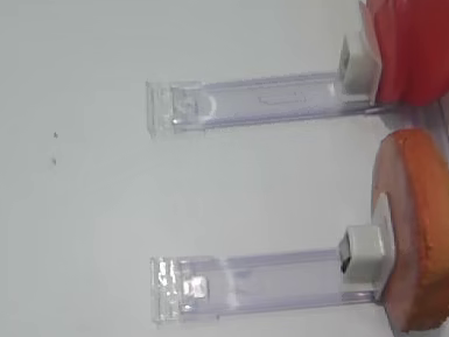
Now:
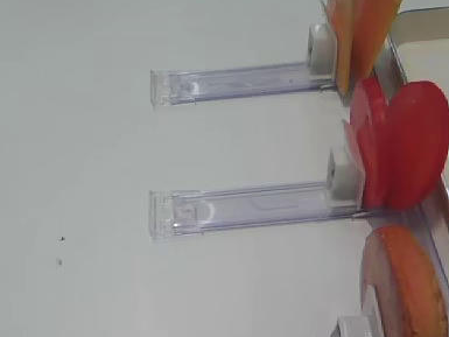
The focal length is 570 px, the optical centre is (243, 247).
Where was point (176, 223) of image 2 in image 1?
[176, 119]
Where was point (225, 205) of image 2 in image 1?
[228, 99]
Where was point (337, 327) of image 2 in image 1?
[346, 236]
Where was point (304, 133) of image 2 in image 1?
[315, 16]
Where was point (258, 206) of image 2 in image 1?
[263, 102]
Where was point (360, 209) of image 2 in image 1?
[374, 104]
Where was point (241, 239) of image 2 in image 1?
[246, 138]
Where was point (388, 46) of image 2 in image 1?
out of view
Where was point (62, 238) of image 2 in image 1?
[55, 136]
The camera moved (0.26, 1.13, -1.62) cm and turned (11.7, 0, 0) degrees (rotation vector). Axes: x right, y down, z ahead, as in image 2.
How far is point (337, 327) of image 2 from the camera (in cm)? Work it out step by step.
In image 1: (346, 236)
Lens distortion: small
Without the rotation = (346, 236) rotated by (-11.7, 0, 0) degrees = (348, 354)
Disparity in y = 354 - 327 = 27 px
Pixels from centre = 354 - 247 = 107 px
Depth = (focal length · move down - pixels from centre · move ahead) / disparity = (570 · 1.13 - 107 · (-1.62)) / 27 = (644.1 - (-173.34)) / 27 = 817.44 / 27 = 30.3 cm
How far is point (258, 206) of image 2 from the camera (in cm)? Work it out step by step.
In image 1: (263, 102)
Lens distortion: small
Without the rotation = (263, 102) rotated by (-11.7, 0, 0) degrees = (262, 221)
Disparity in y = 221 - 206 = 15 px
Pixels from centre = 221 - 247 = -26 px
Depth = (focal length · move down - pixels from centre · move ahead) / disparity = (570 · 1.13 - (-26) · (-1.62)) / 15 = (644.1 - 42.12) / 15 = 601.98 / 15 = 40.1 cm
